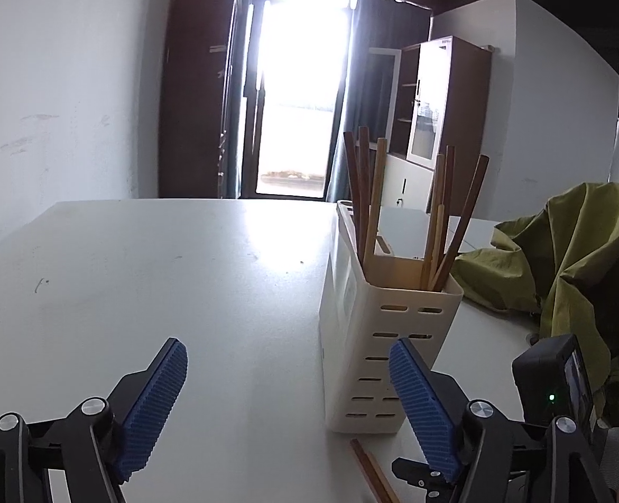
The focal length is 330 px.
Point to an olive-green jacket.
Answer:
(598, 283)

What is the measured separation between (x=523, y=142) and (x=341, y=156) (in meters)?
1.816

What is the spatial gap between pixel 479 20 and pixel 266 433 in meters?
3.157

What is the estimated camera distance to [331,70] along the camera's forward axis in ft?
9.894

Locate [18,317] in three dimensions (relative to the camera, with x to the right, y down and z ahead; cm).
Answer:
(-41.7, 9.2, 31.8)

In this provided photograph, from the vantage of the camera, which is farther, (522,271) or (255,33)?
(255,33)

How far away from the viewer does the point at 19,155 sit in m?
0.585

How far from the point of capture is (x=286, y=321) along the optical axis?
430 millimetres

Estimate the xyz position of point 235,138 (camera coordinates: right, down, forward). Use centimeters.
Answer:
(-71.8, -112.4, 301.9)

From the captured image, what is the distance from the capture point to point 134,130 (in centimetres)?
152.0

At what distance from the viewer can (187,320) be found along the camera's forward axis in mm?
401

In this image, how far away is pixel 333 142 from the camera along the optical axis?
328.5cm

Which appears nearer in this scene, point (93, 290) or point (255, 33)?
point (93, 290)

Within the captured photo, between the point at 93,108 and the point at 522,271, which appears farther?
the point at 93,108

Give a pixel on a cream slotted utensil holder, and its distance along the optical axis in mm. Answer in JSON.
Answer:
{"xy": [380, 335], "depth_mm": 223}

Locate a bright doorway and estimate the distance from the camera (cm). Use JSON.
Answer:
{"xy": [298, 98], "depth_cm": 313.8}

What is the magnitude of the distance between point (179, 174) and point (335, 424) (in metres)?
2.250

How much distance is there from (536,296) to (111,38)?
168.4 cm

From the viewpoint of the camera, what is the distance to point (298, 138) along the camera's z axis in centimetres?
333.2

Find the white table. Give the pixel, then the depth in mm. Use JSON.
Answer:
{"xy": [176, 308], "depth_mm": 420}

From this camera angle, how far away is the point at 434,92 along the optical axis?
7.206ft
